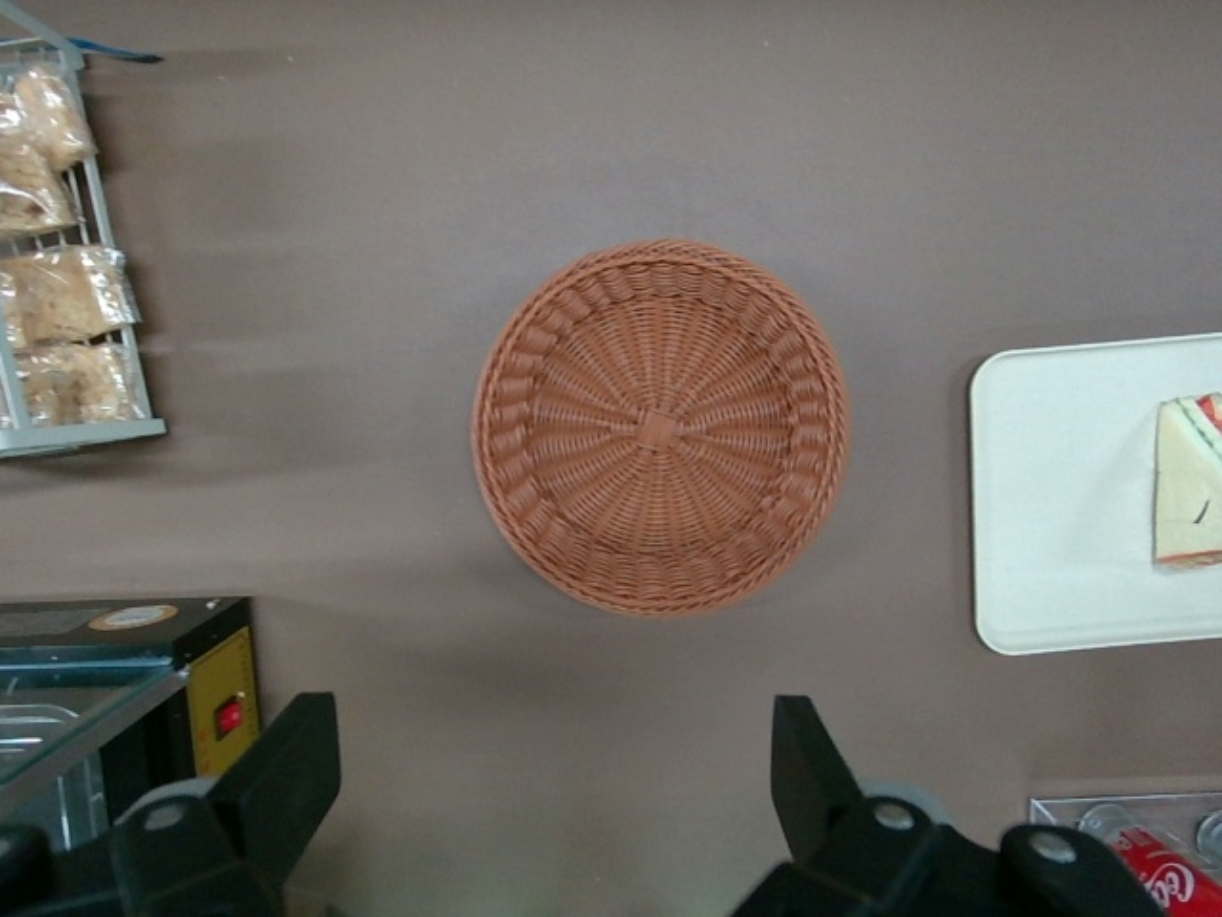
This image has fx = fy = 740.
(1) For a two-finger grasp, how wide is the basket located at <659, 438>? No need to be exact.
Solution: 29 centimetres.
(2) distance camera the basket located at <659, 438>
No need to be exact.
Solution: 62 centimetres.
